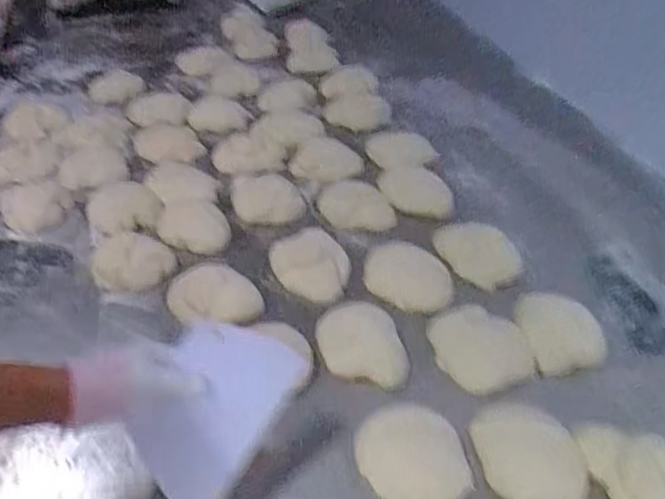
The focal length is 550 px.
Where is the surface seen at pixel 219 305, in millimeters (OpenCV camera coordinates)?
(-160, 79, 764)

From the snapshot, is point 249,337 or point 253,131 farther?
point 253,131

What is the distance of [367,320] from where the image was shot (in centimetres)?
73.0

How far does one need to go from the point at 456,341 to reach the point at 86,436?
1.546 feet

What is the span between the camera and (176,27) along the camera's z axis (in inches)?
63.97

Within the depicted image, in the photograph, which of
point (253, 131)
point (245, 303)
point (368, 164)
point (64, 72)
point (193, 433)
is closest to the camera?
point (193, 433)

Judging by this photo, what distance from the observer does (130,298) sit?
0.799m

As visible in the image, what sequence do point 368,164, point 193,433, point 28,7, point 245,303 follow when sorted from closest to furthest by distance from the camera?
point 193,433, point 245,303, point 368,164, point 28,7

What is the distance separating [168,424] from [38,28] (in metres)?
1.968

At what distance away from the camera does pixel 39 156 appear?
112.2 cm

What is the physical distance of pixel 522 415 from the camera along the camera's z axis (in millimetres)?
598

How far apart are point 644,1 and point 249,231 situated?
709 millimetres

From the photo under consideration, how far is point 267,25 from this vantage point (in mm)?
1576

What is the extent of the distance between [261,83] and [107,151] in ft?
1.299

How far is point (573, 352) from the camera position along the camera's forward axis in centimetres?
69.2

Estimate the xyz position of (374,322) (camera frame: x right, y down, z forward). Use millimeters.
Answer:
(55, 97, 730)

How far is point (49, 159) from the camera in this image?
43.67 inches

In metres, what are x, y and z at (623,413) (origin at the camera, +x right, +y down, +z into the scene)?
(0.344, 0.195, 0.658)

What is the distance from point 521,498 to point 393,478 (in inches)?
5.29

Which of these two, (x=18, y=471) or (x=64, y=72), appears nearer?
(x=18, y=471)

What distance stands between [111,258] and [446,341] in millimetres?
540

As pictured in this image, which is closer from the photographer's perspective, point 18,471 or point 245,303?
point 18,471

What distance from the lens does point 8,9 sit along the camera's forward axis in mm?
2166
